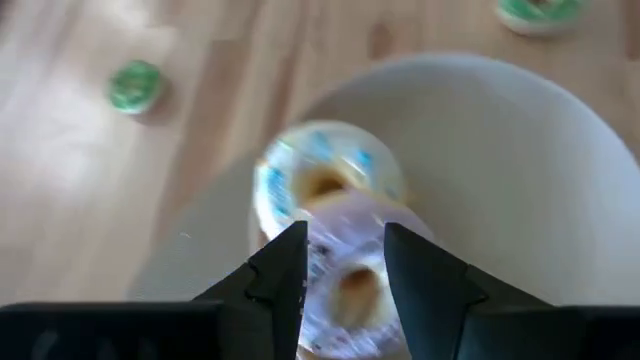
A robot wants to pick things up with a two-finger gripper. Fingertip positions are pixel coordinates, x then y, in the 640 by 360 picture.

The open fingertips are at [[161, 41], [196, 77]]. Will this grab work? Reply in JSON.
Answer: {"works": false, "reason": "misses"}

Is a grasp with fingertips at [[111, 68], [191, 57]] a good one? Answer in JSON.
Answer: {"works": false, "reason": "slips"}

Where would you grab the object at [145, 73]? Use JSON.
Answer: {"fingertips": [[114, 122], [168, 64]]}

